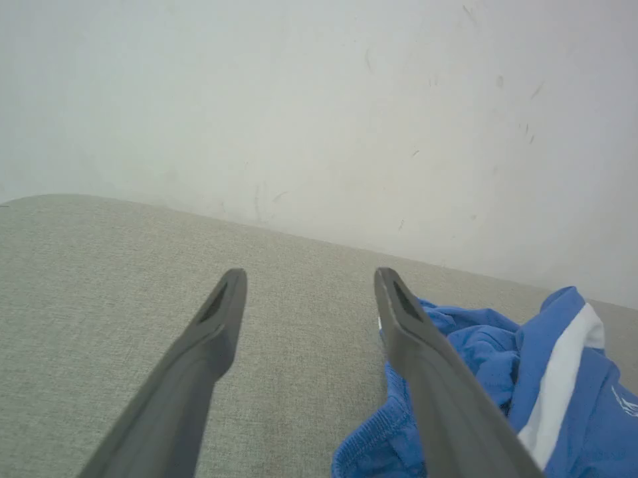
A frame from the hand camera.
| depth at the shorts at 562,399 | 17.9 cm |
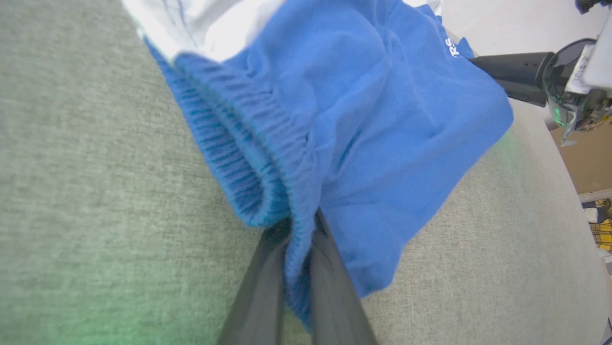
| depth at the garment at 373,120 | 11.7 cm |
